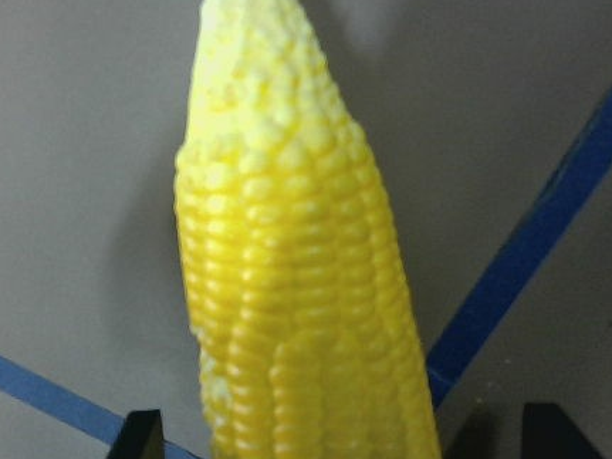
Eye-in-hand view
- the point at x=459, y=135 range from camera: 14.9 centimeters
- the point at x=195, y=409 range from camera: 17.9 centimeters
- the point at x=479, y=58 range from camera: 14.3 centimeters
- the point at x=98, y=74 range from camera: 15.0 centimeters
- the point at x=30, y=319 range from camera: 17.4 centimeters
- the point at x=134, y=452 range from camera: 13.5 centimeters
